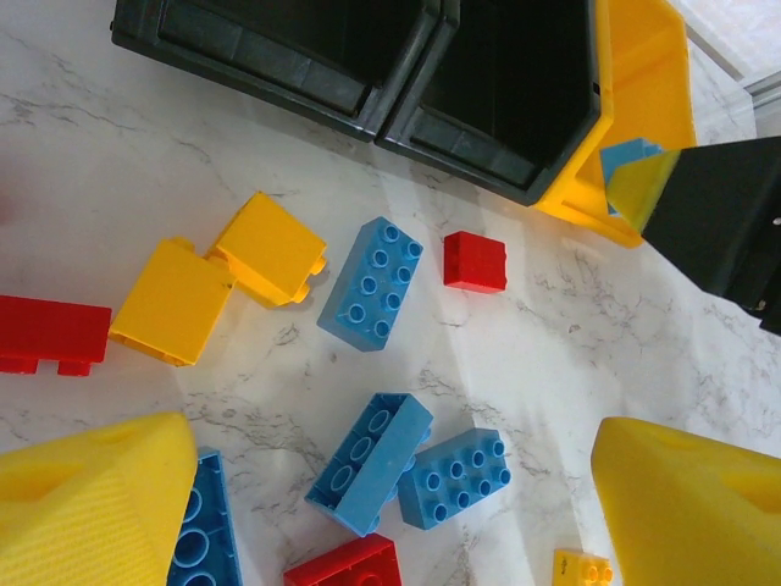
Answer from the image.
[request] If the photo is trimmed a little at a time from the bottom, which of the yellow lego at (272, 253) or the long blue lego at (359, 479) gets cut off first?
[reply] the long blue lego
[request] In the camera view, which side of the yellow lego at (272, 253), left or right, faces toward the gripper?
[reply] right
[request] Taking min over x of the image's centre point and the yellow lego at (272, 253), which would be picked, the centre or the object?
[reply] the object
